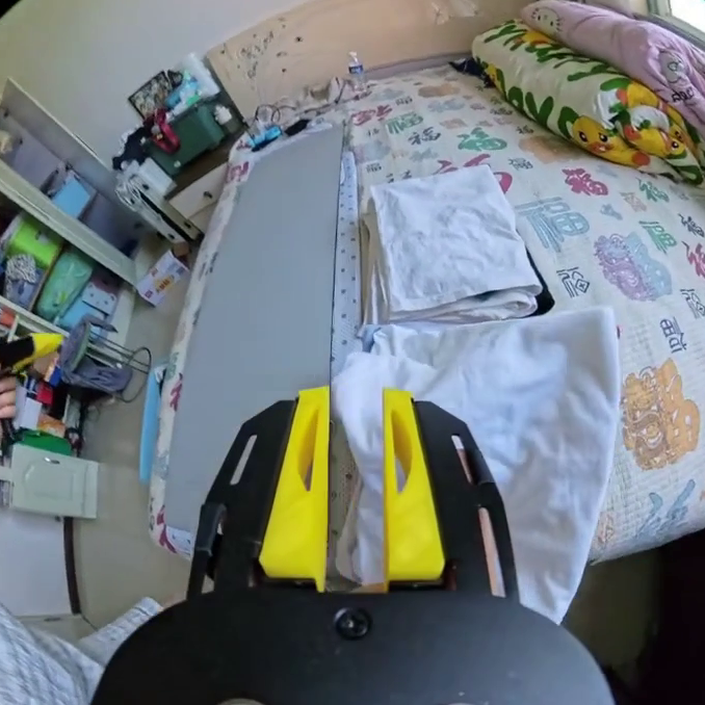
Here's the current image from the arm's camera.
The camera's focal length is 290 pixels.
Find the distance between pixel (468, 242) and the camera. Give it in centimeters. 57.4cm
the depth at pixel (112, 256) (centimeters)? 206.7cm
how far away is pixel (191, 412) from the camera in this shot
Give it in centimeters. 72.0cm
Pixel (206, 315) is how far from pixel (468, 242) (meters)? 0.772m
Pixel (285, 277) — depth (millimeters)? 809mm
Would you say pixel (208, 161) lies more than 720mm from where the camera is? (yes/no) yes
